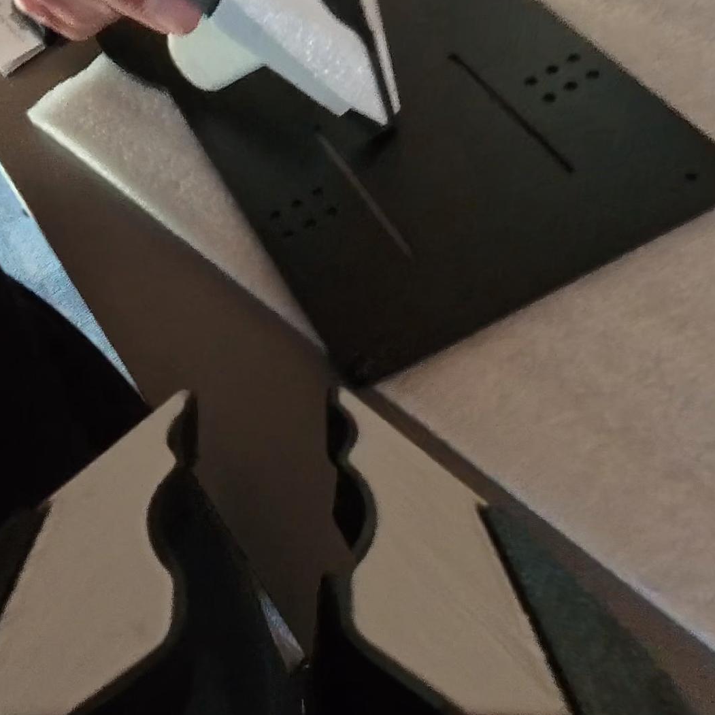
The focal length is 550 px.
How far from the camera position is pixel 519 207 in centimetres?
19.1

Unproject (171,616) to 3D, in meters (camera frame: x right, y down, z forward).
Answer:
(-0.025, 0.035, 0.066)

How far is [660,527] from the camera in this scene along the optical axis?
0.468 ft

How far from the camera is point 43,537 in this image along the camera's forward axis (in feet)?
0.250

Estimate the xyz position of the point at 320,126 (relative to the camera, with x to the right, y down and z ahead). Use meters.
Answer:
(-0.017, -0.079, 0.215)

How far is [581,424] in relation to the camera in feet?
0.513

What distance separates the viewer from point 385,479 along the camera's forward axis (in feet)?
0.328

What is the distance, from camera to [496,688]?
6.3cm

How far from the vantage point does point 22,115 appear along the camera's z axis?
9.47 inches

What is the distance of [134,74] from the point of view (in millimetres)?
238

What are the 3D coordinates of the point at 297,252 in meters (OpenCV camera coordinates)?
(-0.022, -0.032, 0.188)

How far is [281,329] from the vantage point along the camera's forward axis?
0.179 meters
